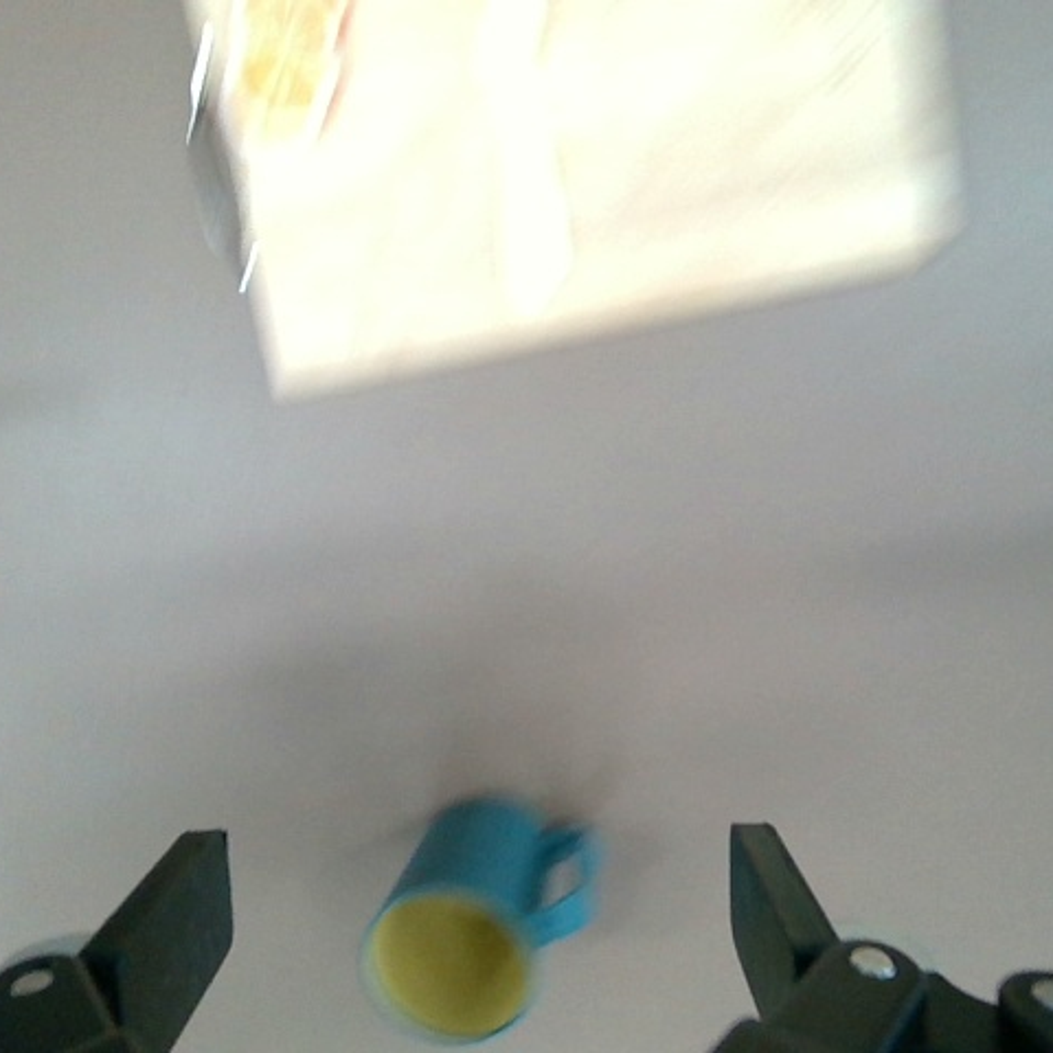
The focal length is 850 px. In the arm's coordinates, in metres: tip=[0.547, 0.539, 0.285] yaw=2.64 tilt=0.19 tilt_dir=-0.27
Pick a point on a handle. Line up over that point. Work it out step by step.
Handle: pixel (567, 915)
Going straight down, the gripper lands at: (611, 557)
Error right in the picture: about -0.013 m
Error up in the picture: about -0.152 m
Picture right, in the arm's axes = (cos(yaw), sin(yaw)) = (cos(2.64), sin(2.64)) = (-0.877, 0.481)
Picture up, in the arm's axes = (-sin(yaw), cos(yaw)) = (-0.481, -0.877)
Move = error right * picture right + error up * picture up = -0.013 * (-0.877, 0.481) + (-0.152) * (-0.481, -0.877) = (0.085, 0.127) m
Goal = tip + move = (0.547, 0.539) + (0.085, 0.127) = (0.632, 0.666) m
Length of the move = sqrt(0.085^2 + 0.127^2) = 0.153 m
Lined up to begin with (within 0.02 m)? 0.153 >= 0.02, so no
